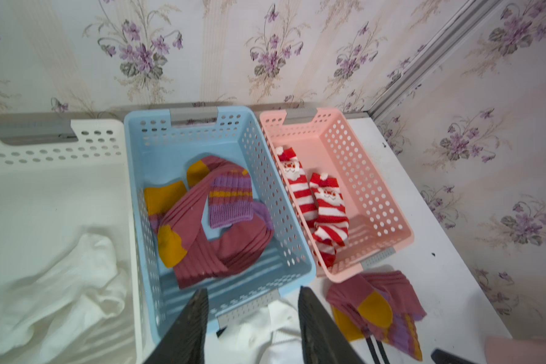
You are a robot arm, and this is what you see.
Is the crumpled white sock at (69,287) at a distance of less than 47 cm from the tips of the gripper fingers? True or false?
True
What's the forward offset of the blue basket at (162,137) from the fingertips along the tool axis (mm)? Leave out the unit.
294
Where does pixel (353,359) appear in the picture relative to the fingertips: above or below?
Below
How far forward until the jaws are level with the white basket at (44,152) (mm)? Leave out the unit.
220
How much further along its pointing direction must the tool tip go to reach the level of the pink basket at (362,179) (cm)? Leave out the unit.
33.5
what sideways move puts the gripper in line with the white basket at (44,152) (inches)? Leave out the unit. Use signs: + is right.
-11.9
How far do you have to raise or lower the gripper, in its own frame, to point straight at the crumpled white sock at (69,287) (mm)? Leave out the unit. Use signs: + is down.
124
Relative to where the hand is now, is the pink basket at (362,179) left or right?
right
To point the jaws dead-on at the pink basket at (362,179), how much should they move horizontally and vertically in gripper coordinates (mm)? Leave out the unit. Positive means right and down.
232, 107
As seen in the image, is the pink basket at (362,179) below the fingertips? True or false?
False
